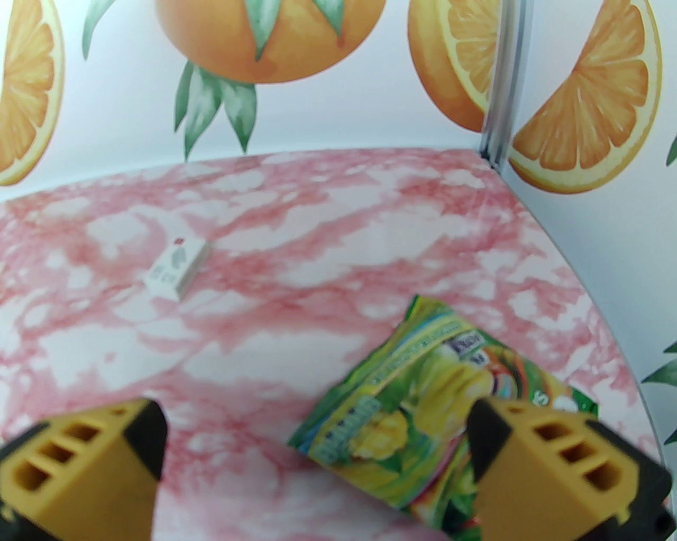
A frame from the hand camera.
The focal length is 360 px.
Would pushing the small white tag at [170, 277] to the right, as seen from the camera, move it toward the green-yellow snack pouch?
yes
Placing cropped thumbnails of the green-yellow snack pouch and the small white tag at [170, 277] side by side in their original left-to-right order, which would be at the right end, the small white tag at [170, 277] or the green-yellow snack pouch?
the green-yellow snack pouch
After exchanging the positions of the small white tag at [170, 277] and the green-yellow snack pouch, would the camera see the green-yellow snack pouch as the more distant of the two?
yes
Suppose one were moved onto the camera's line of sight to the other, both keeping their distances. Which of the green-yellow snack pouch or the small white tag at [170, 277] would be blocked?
the small white tag
